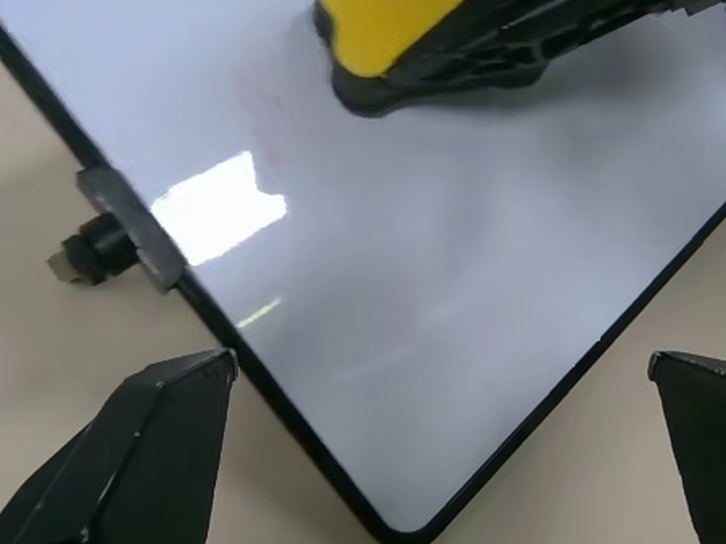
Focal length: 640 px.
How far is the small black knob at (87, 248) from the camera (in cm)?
12.8
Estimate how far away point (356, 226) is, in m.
0.160
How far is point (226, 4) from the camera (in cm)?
15.3
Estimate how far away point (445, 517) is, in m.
0.160
